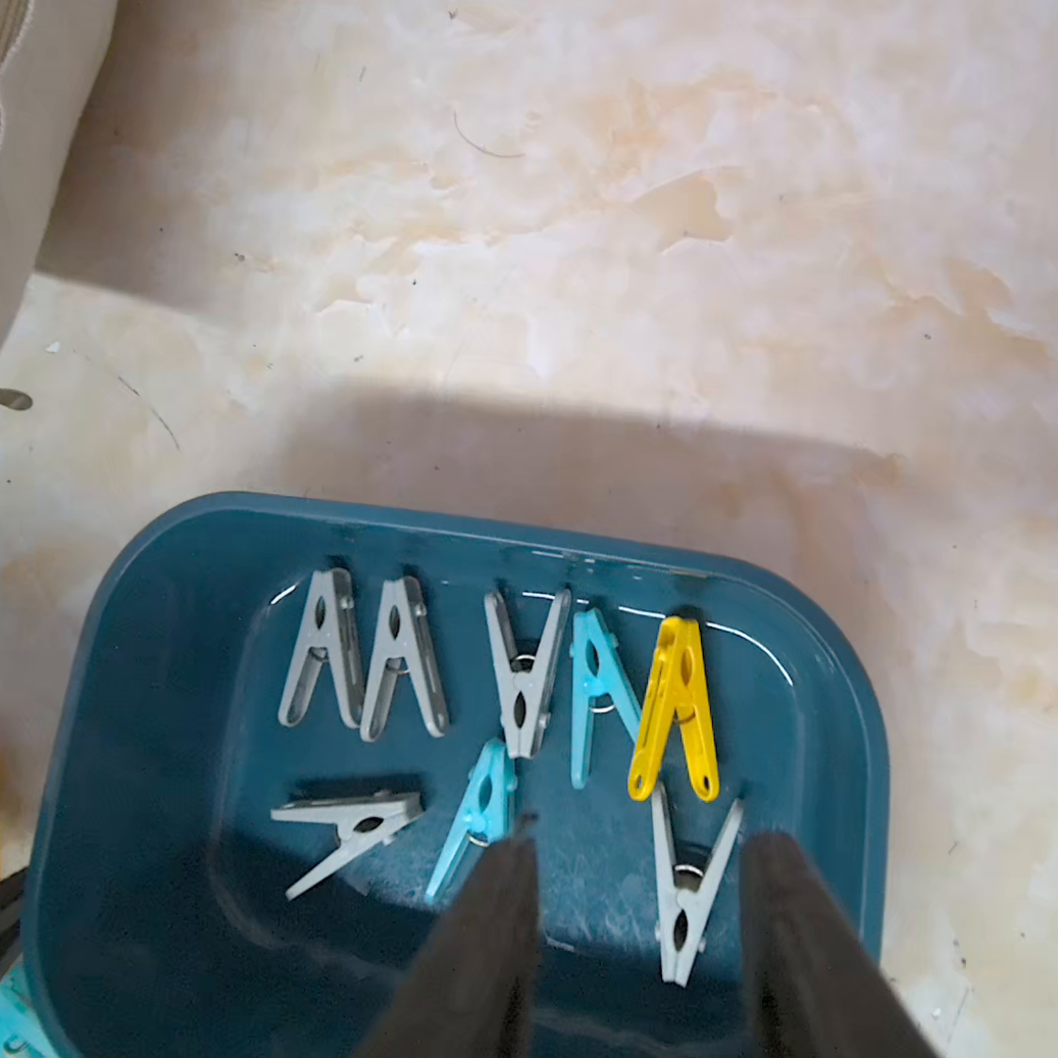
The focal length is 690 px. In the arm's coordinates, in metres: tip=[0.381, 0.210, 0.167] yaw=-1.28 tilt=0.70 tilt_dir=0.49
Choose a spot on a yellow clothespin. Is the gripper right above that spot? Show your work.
Yellow clothespin: pixel (673, 699)
Where the gripper would land: (696, 762)
Offset right in the picture ≈ -0.007 m
Offset up in the picture ≈ 0.019 m
Picture right, in the arm's axes = (cos(yaw), sin(yaw)) = (cos(-1.28), sin(-1.28)) = (0.287, -0.958)
Picture up, in the arm's axes = (-sin(yaw), cos(yaw)) = (0.958, 0.287)
Move = offset right × picture right + offset up × picture up = -0.007 × (0.287, -0.958) + 0.019 × (0.958, 0.287) = (0.016, 0.012) m
Goal = tip + move = (0.381, 0.210) + (0.016, 0.012) = (0.397, 0.222) m
Length of the move = √(0.016² + 0.012²) = 0.02000 m
Lined up (within 0.02 m)? 0.02000 ≥ 0.02, so no
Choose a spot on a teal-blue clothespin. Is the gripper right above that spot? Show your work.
Teal-blue clothespin: pixel (599, 669)
Where the gripper would land: (696, 762)
Offset right in the picture ≈ -0.034 m
Offset up in the picture ≈ 0.028 m
Picture right, in the arm's axes = (cos(yaw), sin(yaw)) = (cos(-1.28), sin(-1.28)) = (0.287, -0.958)
Picture up, in the arm's axes = (-sin(yaw), cos(yaw)) = (0.958, 0.287)
Move = offset right × picture right + offset up × picture up = -0.034 × (0.287, -0.958) + 0.028 × (0.958, 0.287) = (0.017, 0.041) m
Goal = tip + move = (0.381, 0.210) + (0.017, 0.041) = (0.398, 0.251) m
Length of the move = √(0.017² + 0.041²) = 0.044 m
Lined up (within 0.02 m)? 0.044 ≥ 0.02, so no
